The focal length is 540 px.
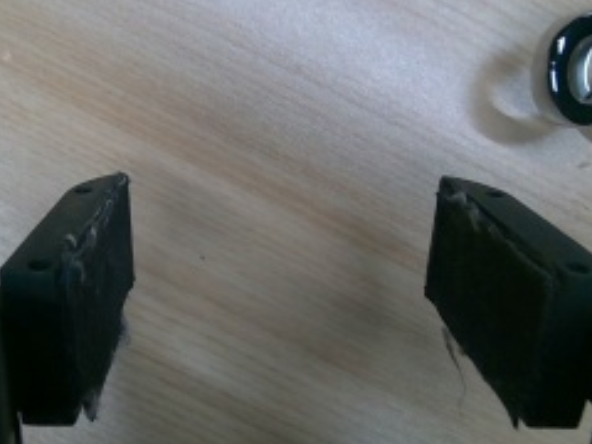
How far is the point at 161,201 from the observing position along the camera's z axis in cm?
11.3

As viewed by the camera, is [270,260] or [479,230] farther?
[270,260]

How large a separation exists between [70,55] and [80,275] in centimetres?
6.4

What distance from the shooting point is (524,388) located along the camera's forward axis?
7.6 cm

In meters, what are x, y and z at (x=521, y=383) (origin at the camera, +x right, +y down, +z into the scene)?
(0.030, 0.022, 0.077)

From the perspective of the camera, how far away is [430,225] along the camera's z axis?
122mm

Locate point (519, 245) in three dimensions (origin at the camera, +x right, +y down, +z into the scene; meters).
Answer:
(0.030, 0.003, 0.076)

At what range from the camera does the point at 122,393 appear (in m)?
0.111

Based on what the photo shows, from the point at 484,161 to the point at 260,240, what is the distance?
0.053 meters

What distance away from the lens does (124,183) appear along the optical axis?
8.8 cm

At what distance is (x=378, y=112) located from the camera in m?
0.120

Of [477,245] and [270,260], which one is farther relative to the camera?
[270,260]

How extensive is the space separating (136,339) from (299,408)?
3.8cm

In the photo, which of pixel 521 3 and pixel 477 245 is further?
pixel 521 3

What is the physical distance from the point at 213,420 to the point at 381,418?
0.118ft

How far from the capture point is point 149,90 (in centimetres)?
11.2

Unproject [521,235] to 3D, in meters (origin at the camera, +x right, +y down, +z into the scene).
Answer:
(0.030, 0.002, 0.076)

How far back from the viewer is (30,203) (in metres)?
0.108

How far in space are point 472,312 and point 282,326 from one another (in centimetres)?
4.3

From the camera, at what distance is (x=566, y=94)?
0.111m

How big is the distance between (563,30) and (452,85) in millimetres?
23
